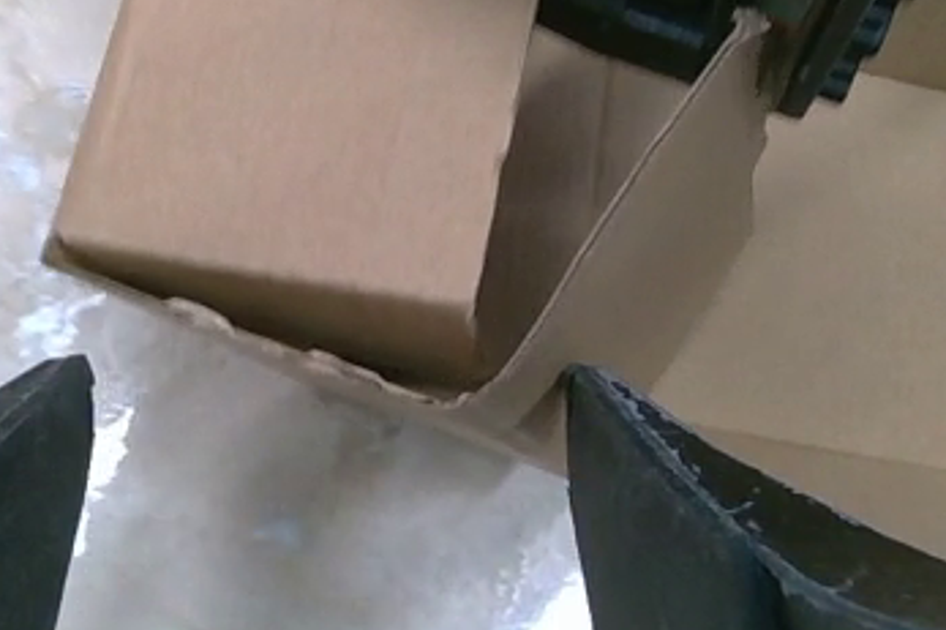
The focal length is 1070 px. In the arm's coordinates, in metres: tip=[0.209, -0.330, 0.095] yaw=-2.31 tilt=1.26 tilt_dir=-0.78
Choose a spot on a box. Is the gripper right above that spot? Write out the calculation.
Box: at (432, 205)
Going straight down, the gripper lands at: (288, 493)
Offset right in the picture ≈ 0.010 m
Offset up in the picture ≈ 0.017 m
Picture right, in the arm's axes = (cos(yaw), sin(yaw)) = (cos(-2.31), sin(-2.31)) = (-0.674, -0.739)
Picture up, in the arm's axes = (-sin(yaw), cos(yaw)) = (0.739, -0.674)
Move = offset right * picture right + offset up * picture up = 0.010 * (-0.674, -0.739) + 0.017 * (0.739, -0.674) = (0.006, -0.019) m
Target = tip + move = (0.209, -0.330) + (0.006, -0.019) = (0.215, -0.349) m
Distance to move = sqrt(0.006^2 + (-0.019)^2) = 0.01992 m
Lined up (within 0.02 m)? 0.01992 < 0.02, so yes
